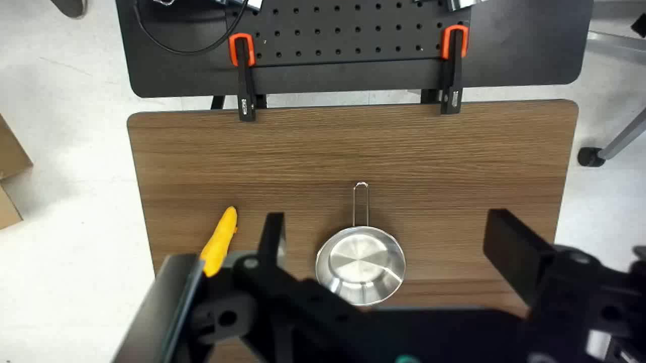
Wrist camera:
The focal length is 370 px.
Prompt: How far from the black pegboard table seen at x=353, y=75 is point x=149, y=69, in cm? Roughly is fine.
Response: 27 cm.

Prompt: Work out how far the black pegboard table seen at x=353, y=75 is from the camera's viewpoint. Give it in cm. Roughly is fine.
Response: 48 cm.

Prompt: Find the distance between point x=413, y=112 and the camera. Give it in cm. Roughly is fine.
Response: 50 cm.

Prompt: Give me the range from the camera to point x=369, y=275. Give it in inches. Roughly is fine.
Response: 23 in.

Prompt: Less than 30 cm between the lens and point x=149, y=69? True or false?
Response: False.

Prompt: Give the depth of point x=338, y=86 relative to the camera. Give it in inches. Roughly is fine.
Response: 19 in.

